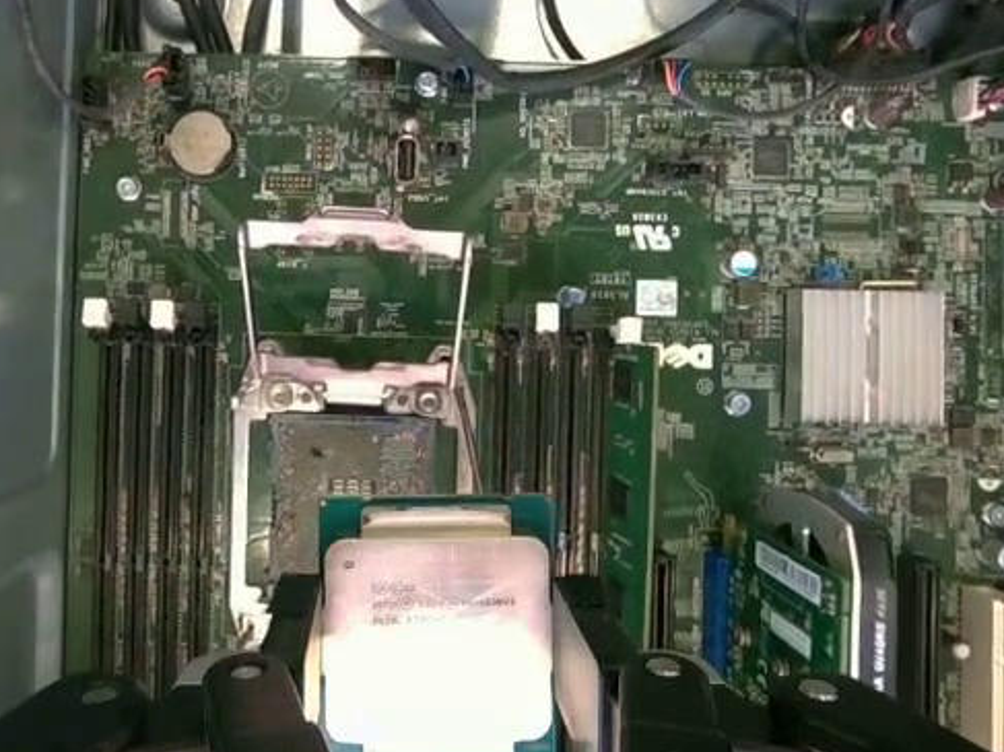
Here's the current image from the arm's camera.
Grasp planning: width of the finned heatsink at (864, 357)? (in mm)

43 millimetres

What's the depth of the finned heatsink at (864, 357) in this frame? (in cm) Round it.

24 centimetres

